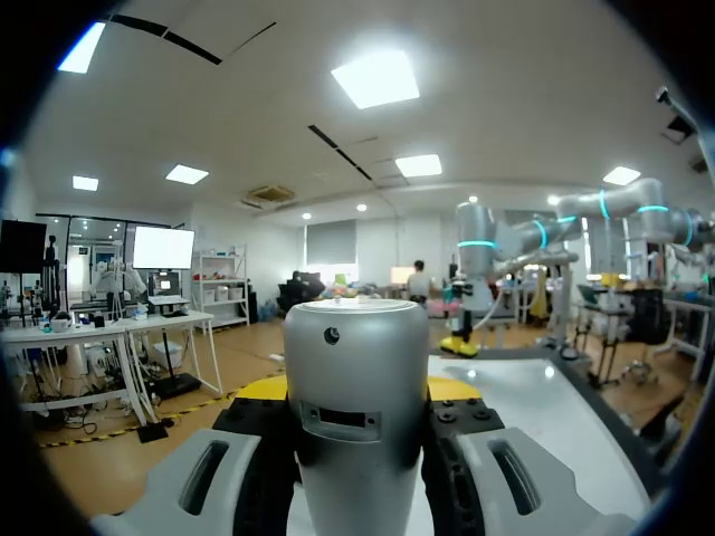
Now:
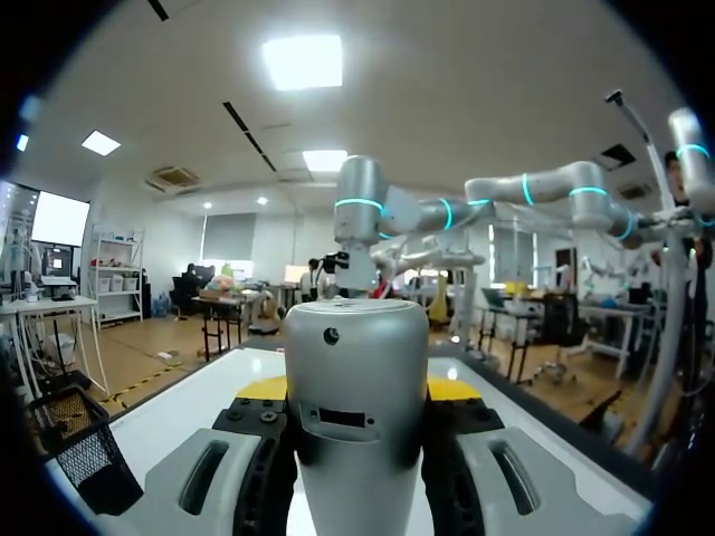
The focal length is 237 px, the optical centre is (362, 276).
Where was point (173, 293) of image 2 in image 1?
[280, 299]
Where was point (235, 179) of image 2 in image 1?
[332, 190]
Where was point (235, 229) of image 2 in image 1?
[336, 235]
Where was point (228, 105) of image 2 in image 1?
[313, 127]
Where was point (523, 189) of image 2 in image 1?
[601, 207]
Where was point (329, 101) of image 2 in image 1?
[410, 111]
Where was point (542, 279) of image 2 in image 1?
[634, 269]
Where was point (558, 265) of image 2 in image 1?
[648, 252]
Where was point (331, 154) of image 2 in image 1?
[423, 159]
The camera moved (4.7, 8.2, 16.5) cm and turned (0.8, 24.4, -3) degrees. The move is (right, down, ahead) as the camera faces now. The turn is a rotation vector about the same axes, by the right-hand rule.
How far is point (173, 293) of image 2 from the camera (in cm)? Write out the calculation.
Match in image 1: (280, 299)
Lens distortion: too large to triangulate
Depth by eye ≈ 386.9 cm
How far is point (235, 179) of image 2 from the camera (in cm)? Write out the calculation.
Match in image 1: (332, 190)
Lens distortion: too large to triangulate
Depth by eye ≈ 343.9 cm
